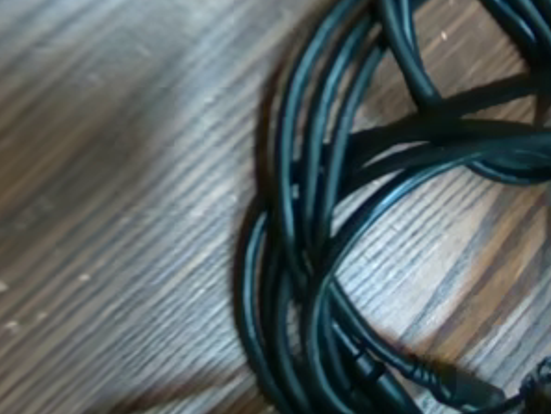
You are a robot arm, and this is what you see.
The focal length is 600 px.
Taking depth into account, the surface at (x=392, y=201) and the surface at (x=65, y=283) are 8.1 cm apart.
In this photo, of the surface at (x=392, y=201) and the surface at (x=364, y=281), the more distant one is the surface at (x=364, y=281).
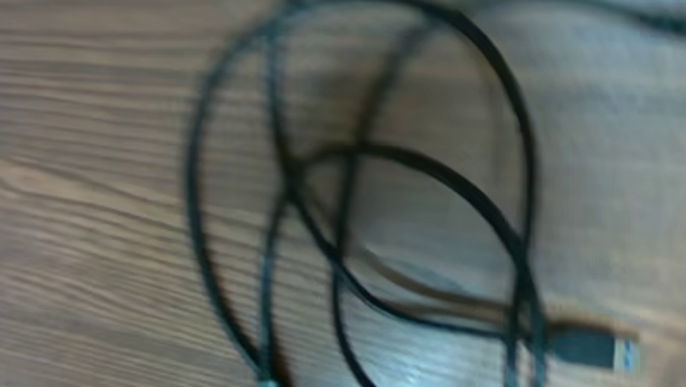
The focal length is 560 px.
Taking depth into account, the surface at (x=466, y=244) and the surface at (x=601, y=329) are 6.8 cm apart.
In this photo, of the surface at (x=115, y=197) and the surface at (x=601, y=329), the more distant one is the surface at (x=115, y=197).
